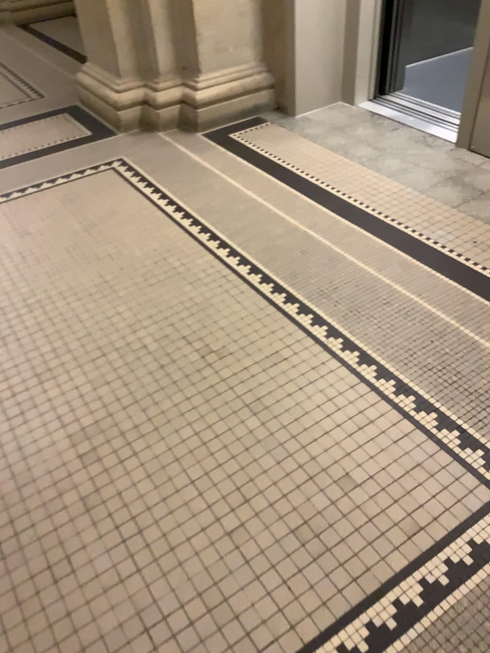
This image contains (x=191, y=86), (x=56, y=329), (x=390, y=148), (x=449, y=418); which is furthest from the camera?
(x=191, y=86)

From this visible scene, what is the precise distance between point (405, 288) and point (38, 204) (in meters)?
1.86

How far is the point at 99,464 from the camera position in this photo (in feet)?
5.00

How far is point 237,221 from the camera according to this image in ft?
8.14

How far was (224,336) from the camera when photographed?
190 centimetres

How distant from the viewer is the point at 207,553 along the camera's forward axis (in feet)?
4.30

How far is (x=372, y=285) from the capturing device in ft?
6.79

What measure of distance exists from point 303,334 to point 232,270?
47cm

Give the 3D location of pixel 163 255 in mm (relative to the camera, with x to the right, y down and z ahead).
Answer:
(-341, -273, 2316)

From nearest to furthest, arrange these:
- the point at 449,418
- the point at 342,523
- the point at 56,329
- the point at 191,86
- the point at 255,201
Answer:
the point at 342,523, the point at 449,418, the point at 56,329, the point at 255,201, the point at 191,86

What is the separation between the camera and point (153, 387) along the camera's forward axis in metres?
1.74

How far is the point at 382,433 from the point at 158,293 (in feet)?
3.32

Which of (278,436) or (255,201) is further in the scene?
(255,201)

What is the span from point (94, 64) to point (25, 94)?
922mm

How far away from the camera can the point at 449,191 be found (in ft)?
8.47

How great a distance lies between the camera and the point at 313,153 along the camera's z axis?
9.91 feet

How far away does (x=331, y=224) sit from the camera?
2420 millimetres

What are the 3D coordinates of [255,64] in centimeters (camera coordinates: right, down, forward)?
(7, -158, 338)

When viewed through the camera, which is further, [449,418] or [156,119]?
[156,119]

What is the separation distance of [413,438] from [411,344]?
1.27 ft

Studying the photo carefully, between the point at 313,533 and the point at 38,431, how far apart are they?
861mm

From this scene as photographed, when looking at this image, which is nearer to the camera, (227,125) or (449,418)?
(449,418)

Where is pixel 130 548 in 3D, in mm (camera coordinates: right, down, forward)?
(-277, 558, 1334)
